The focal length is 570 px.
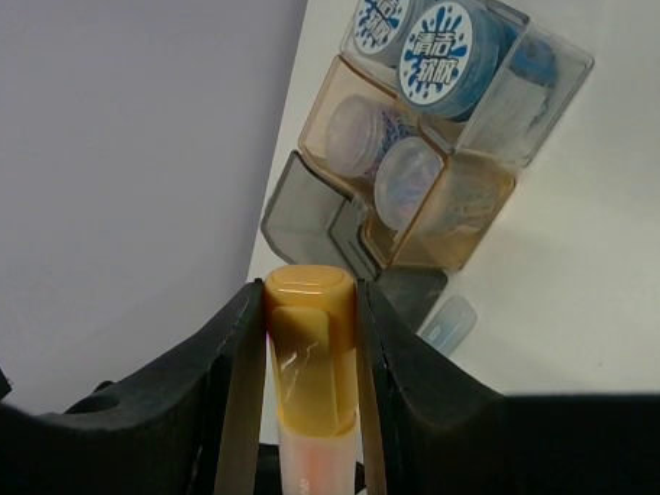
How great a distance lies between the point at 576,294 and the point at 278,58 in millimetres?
443

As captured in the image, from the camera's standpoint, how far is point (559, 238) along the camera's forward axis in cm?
31.7

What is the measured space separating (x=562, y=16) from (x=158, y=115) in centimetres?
40.4

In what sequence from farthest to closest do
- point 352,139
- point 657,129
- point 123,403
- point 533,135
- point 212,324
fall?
point 352,139 → point 533,135 → point 657,129 → point 212,324 → point 123,403

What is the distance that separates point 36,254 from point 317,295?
1.696 ft

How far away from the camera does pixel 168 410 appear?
2.81 inches

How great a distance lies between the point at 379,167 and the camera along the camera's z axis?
1.215 ft

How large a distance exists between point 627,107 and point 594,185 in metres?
0.043

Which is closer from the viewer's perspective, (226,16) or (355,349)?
(355,349)

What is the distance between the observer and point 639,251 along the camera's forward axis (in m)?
0.278

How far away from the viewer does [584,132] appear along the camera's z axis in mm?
310

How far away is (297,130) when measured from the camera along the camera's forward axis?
23.19 inches

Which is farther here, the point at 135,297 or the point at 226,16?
the point at 135,297

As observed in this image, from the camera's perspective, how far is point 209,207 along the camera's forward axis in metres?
0.639

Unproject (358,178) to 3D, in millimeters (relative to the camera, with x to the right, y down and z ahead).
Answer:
(20, -49, 407)

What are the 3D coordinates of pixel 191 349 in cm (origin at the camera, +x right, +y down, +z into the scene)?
(-2.4, 1.7, 9.9)

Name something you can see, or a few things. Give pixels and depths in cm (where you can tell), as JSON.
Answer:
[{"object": "brownish see-through box", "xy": [482, 193]}, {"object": "grey box", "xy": [323, 207], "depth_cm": 49.1}]

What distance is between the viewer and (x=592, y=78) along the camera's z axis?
307 millimetres
